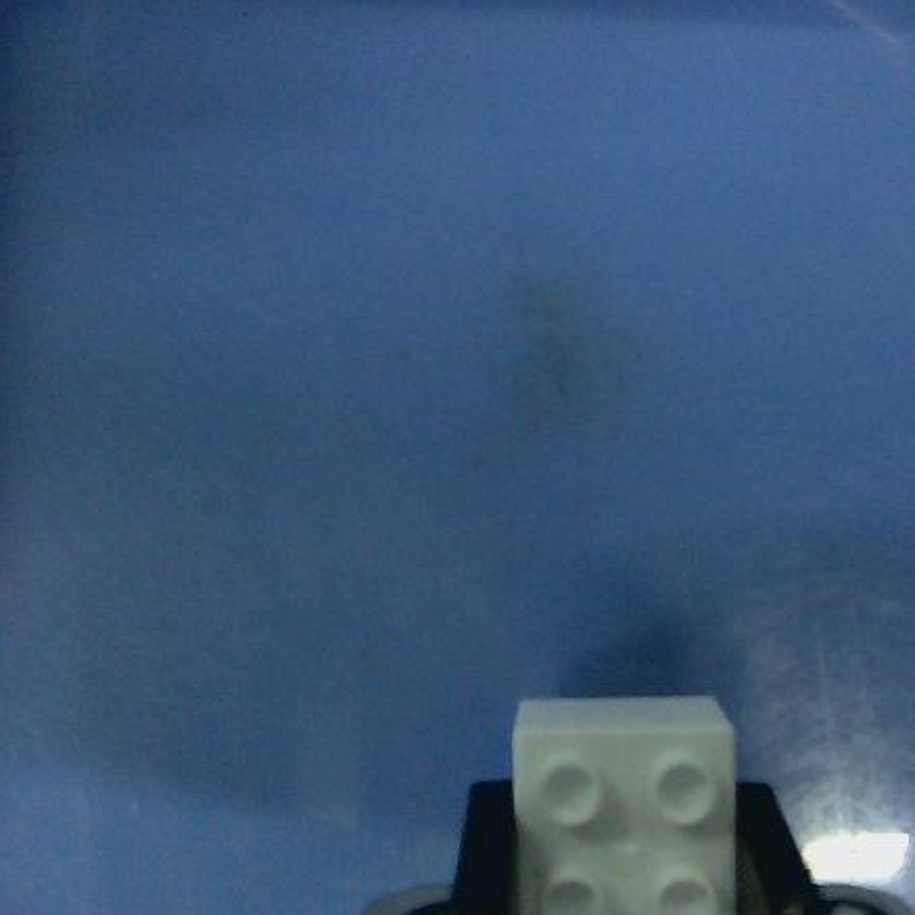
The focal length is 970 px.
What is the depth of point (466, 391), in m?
0.168
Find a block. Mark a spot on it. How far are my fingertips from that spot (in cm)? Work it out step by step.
Where the fingertips would meet: pixel (630, 831), depth ≈ 16.0 cm
Block: pixel (621, 782), depth ≈ 14.0 cm
Ahead = object depth - fingertip depth = 14.0 - 16.0 = -2.0 cm
Right of the fingertips ≈ -0.3 cm
Down from the fingertips ≈ -1.5 cm
Distance = sqrt(ahead^2 + right^2 + down^2) = sqrt((-2.0)^2 + (-0.3)^2 + (-1.5)^2) = 2.5 cm
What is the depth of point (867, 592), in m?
0.172
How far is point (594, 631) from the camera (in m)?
0.169
